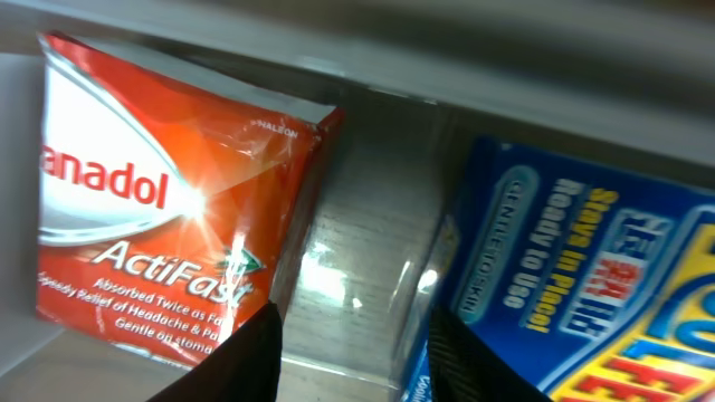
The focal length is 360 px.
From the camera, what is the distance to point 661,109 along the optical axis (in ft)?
0.352

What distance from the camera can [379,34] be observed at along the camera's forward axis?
107 millimetres

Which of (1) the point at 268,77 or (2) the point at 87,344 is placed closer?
(1) the point at 268,77

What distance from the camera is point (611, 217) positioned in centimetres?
8.7

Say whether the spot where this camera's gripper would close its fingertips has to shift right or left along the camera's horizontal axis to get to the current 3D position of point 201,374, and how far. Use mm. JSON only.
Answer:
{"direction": "left", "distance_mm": 25}

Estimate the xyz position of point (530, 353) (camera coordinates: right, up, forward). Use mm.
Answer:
(49, -43, 100)

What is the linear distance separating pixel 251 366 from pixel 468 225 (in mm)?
59

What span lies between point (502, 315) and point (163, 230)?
0.293 ft

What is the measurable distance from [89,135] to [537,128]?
0.398 ft

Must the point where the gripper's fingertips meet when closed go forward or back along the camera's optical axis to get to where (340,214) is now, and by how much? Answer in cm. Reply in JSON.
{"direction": "forward", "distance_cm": 3.1}

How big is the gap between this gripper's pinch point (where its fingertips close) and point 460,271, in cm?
3.2

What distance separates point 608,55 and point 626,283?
0.064 metres

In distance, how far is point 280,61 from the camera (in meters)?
0.112

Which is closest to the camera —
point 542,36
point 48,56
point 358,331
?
point 48,56

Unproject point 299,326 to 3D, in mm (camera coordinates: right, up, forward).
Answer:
(-21, -50, 142)

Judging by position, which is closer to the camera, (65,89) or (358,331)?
(65,89)

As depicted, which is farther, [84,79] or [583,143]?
[583,143]

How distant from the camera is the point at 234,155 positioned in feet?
0.252

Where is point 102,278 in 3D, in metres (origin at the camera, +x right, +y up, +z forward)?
(-0.066, -0.021, 0.094)

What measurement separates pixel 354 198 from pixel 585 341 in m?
0.078

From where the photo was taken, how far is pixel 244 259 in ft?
0.286

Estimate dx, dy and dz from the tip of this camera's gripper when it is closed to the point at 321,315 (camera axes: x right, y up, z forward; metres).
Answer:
(-0.013, -0.010, 0.045)

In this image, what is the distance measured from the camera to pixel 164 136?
8.1 centimetres

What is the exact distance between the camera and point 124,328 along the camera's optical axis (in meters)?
0.097

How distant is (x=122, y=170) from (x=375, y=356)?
0.112 meters

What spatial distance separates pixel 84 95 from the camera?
0.081 meters

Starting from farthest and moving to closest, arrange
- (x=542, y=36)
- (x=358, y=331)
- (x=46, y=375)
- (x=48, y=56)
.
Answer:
(x=46, y=375), (x=358, y=331), (x=542, y=36), (x=48, y=56)
